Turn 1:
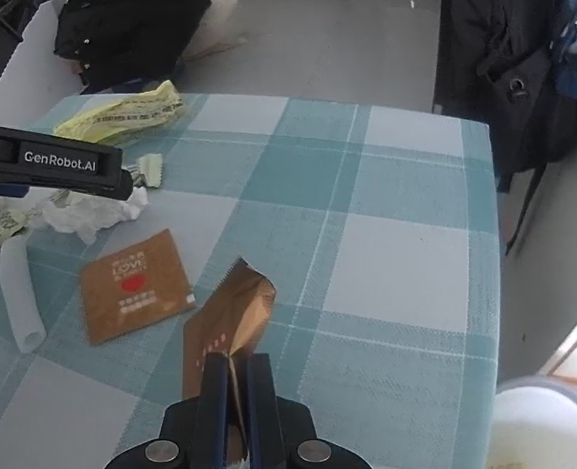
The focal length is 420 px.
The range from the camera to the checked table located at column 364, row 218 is 25.4 centimetres.
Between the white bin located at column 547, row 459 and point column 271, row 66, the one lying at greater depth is point column 271, row 66.
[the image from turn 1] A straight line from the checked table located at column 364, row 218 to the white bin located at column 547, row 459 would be 41.3 centimetres long.
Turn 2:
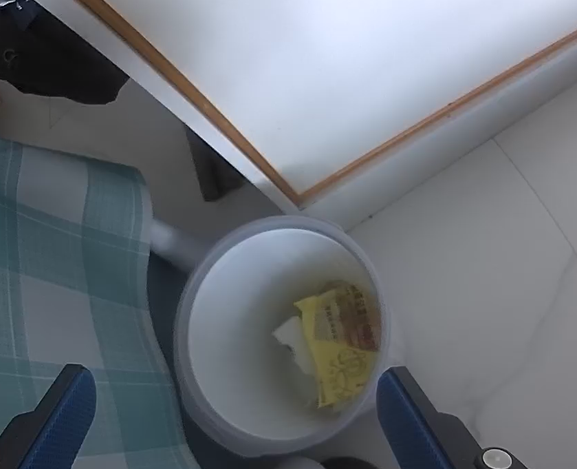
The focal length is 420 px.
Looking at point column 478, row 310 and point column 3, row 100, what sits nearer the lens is point column 478, row 310.
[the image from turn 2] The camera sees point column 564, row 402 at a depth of 41.4 centimetres.
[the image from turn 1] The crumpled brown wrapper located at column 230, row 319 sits 12.3 centimetres from the camera.
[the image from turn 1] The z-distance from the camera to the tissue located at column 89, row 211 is 25.0 centimetres.
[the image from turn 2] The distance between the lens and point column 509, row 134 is 54.8 centimetres.
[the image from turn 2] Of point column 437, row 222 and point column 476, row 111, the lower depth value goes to point column 476, row 111.
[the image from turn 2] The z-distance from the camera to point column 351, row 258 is 36.2 centimetres.
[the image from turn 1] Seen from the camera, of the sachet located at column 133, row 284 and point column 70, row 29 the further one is point column 70, row 29.
